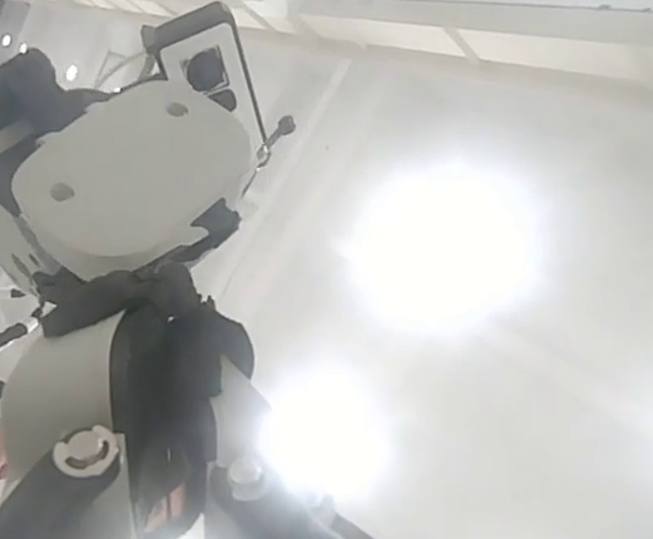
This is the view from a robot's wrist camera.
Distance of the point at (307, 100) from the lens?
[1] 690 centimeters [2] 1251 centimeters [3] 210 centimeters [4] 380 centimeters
[1] 690 centimeters
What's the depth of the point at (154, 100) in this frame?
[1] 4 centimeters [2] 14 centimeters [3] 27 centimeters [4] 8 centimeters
[2] 14 centimeters
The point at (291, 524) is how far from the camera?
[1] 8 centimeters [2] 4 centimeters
[1] 8 centimeters
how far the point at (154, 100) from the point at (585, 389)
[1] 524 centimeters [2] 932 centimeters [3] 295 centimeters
[1] 524 centimeters
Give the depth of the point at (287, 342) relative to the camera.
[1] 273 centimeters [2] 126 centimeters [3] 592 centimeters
[3] 592 centimeters
